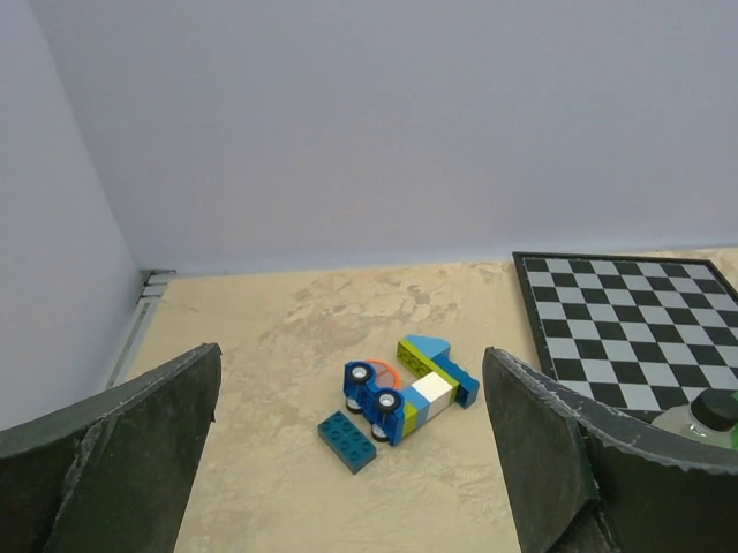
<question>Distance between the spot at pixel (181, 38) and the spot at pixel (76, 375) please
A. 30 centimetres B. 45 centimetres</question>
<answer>B</answer>
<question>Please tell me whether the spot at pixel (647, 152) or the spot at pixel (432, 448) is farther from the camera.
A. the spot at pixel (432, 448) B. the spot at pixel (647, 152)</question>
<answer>B</answer>
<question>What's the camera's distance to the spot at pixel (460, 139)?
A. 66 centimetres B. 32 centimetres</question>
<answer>A</answer>
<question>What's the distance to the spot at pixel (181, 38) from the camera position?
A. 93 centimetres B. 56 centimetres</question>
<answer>B</answer>
